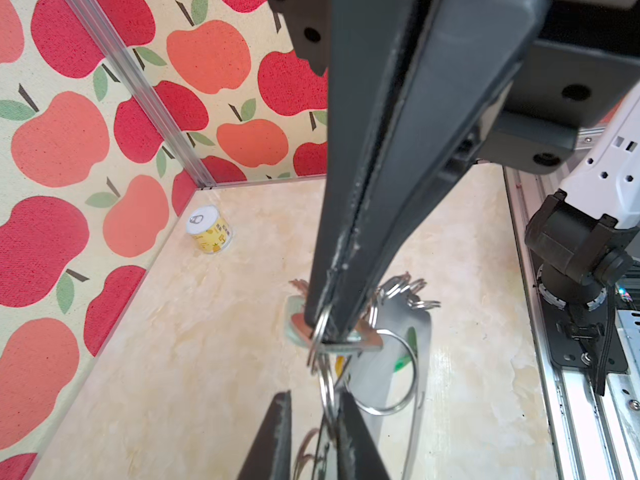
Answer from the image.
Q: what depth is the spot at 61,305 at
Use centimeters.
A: Approx. 61.9 cm
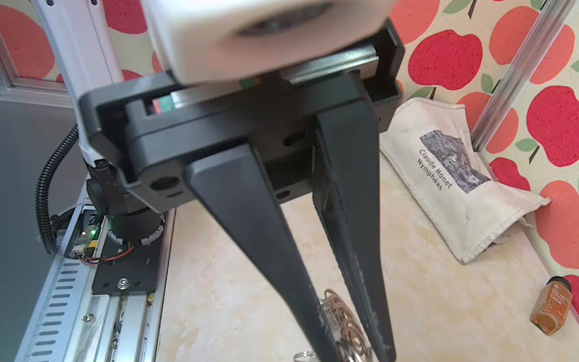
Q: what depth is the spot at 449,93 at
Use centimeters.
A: Approx. 82.8 cm
